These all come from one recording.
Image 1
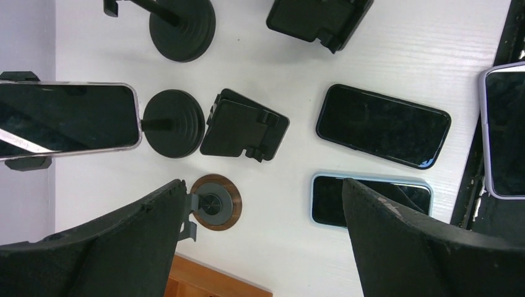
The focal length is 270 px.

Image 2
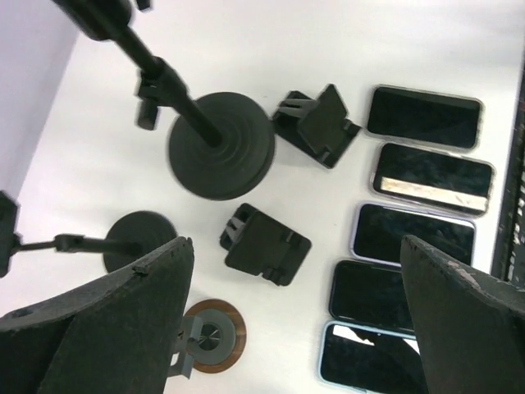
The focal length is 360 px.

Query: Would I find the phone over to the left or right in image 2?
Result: Right.
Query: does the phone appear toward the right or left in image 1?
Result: Right.
